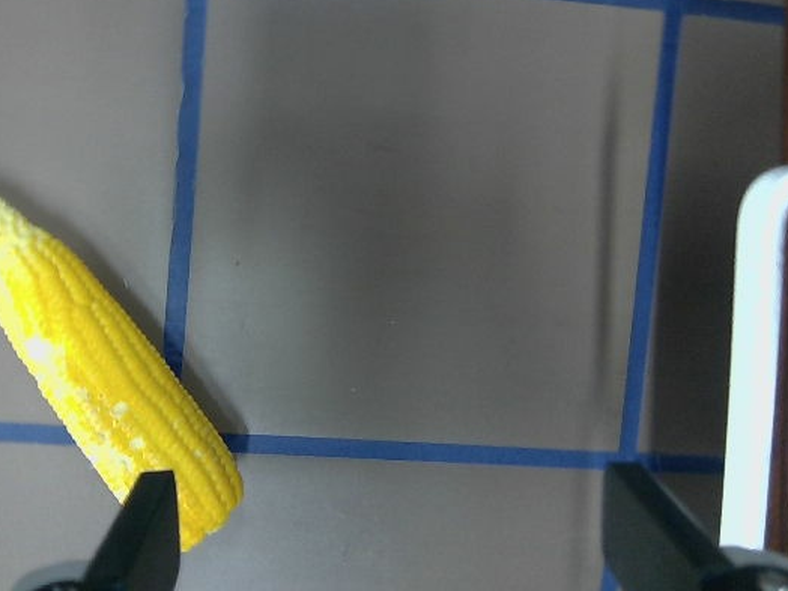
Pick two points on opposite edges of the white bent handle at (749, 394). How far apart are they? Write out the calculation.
Actual span: about 12.6 cm
Edge pixels: (731, 544), (777, 168)
Span in pixels = sqrt((777 - 731)^2 + (544 - 168)^2) = 379 px
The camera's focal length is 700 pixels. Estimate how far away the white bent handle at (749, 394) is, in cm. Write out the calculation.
Distance = focal length * actual span / span in pixels = 700 * 12.6 / 379 = 23.3 cm
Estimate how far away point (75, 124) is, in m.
0.33
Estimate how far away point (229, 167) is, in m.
0.34
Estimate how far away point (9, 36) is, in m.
0.33
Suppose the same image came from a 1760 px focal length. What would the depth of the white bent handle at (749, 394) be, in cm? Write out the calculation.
Distance = focal length * actual span / span in pixels = 1760 * 12.6 / 379 = 58.5 cm
